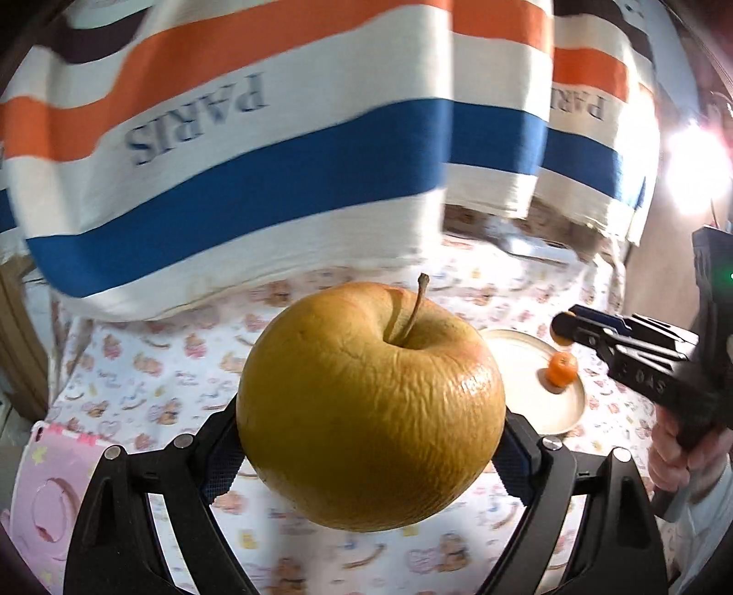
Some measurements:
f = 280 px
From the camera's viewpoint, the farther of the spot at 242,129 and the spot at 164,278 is the spot at 164,278.
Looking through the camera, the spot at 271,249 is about 21.6 cm away.
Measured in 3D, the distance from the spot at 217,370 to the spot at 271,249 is 19.0 cm.
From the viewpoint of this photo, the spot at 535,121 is 18.8 cm away.
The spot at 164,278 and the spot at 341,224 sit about 16.5 cm from each other.
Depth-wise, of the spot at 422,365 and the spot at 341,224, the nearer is the spot at 422,365.
